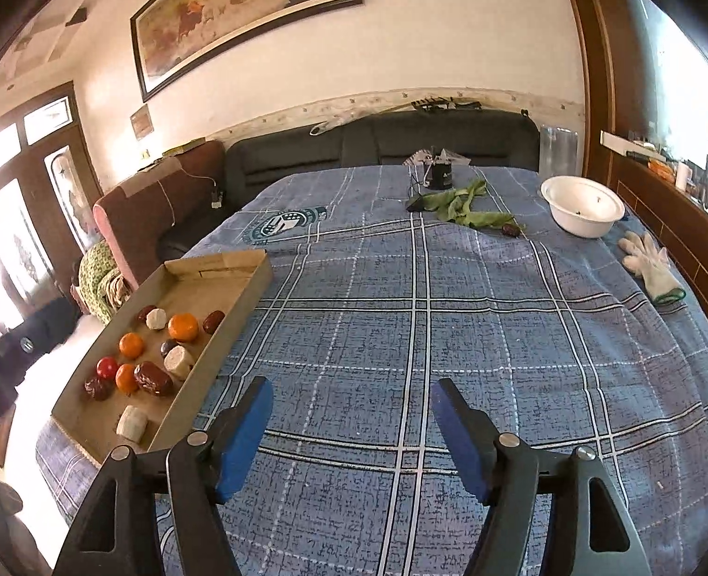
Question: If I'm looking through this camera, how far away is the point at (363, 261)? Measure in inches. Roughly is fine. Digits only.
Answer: 14

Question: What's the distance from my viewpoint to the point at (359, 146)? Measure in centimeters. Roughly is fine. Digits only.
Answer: 129

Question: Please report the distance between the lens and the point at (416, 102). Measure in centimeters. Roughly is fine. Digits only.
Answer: 124

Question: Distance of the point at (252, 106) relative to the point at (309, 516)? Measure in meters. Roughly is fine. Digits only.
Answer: 2.01

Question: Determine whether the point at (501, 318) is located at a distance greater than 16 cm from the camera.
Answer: yes

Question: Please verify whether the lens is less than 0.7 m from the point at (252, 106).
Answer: no

